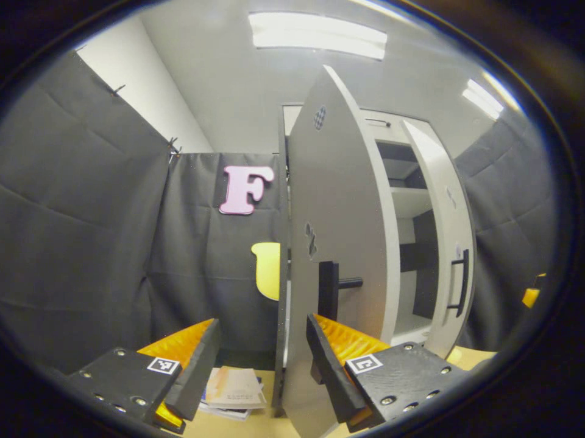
The distance of the cabinet at pixel (x=407, y=201) from the spot at (x=242, y=107) is about 221 cm.
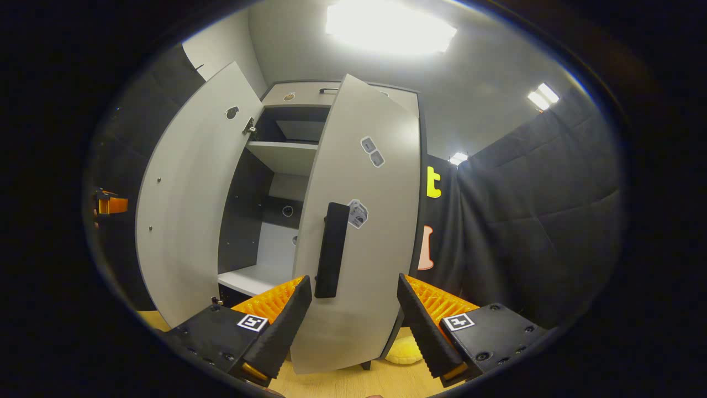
The distance of the spot at (x=440, y=207) from the cabinet at pixel (x=286, y=99) is about 104 cm.
